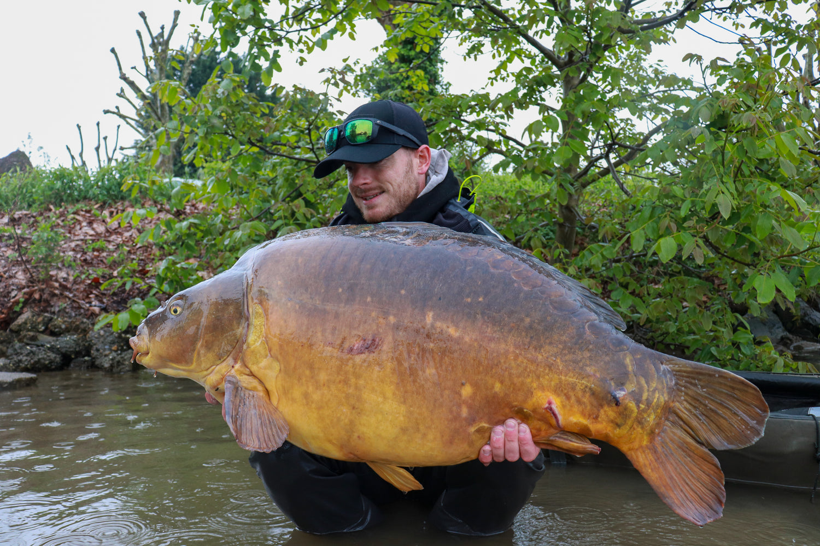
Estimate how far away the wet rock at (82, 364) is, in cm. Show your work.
Edges: (69, 364), (93, 362)
Actual size ≈ 22.8 cm
Size in the image = √((93 - 69)² + (364 - 362)²) = 24 px
Focal length ≈ 610 px
Distance from the camera = focal length · actual size / size in the image = 610 · 22.8 / 24 = 579.5 cm
